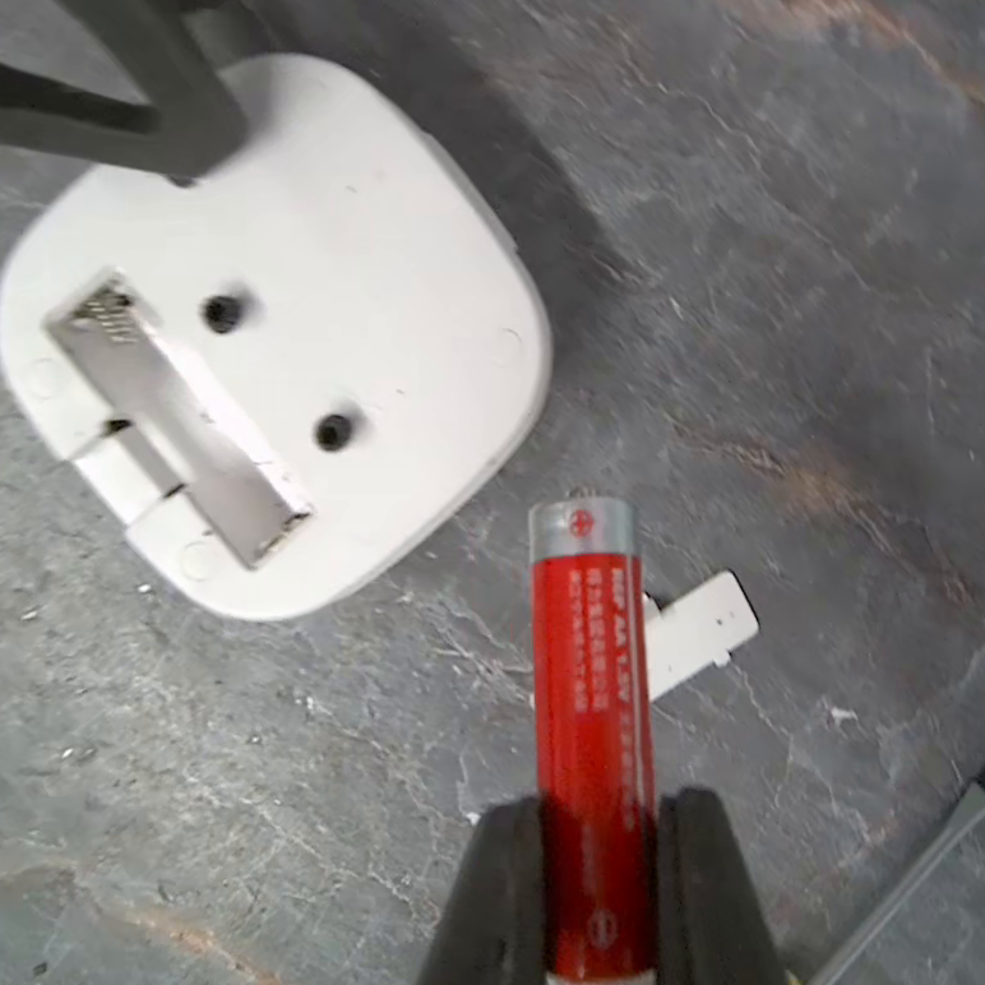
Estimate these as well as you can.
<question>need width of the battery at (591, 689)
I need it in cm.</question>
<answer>Roughly 1.2 cm.</answer>
